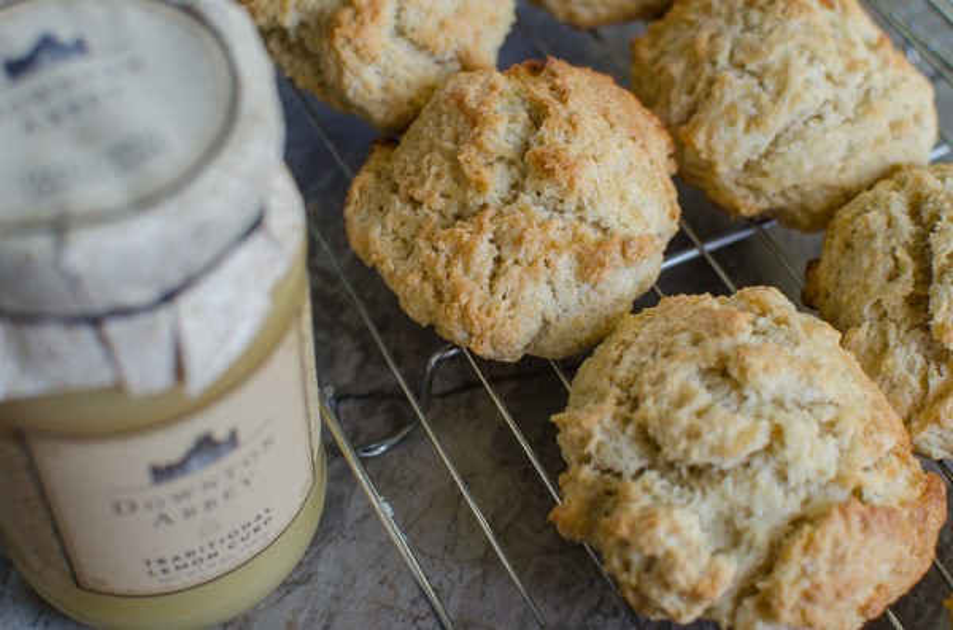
1. To grasp the scone @ (520, 208), what opening width is needed?
About 6.7 cm.
2. How far apart, point to point, are the scone @ (520, 208) and the jar label @ (188, 483)?
Around 9.5 cm, point to point.
3. Out of the jar label @ (188, 483) and the scone @ (520, 208), which one is the farther away?
My answer is the scone.
